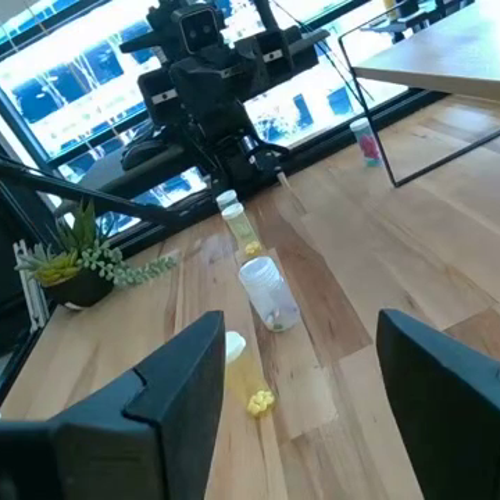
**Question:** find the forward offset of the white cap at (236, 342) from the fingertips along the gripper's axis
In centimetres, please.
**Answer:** 16.3 centimetres along the approach axis.

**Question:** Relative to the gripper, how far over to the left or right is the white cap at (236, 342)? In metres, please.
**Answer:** Something like 0.031 metres to the left.

